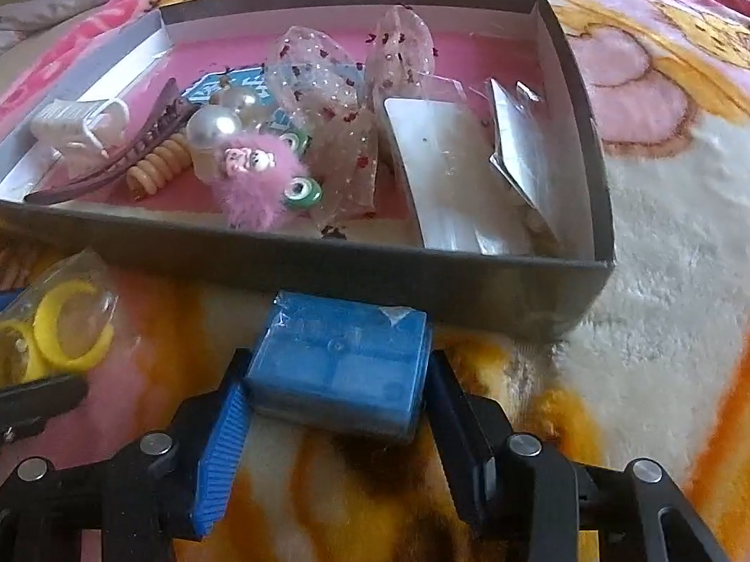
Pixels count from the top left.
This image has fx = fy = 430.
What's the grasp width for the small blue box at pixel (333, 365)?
I'd estimate 4.2 cm.
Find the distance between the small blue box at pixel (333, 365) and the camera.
10.3 cm.
